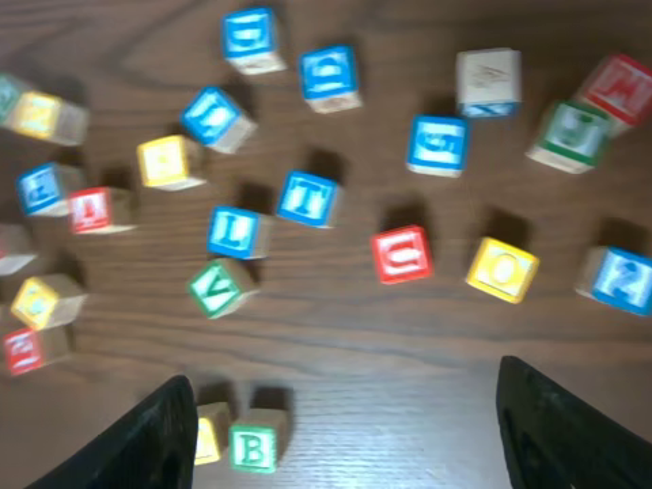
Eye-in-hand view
Q: So that the arms' paths don't cross, which object should the right-hand arm in the image handle, the yellow block at [35, 299] or the yellow-topped cube at [504, 266]?
A: The yellow-topped cube.
Q: Relative to the yellow block at [35, 299], is a leftward gripper move in the camera view a move toward or away from it?
A: Toward.
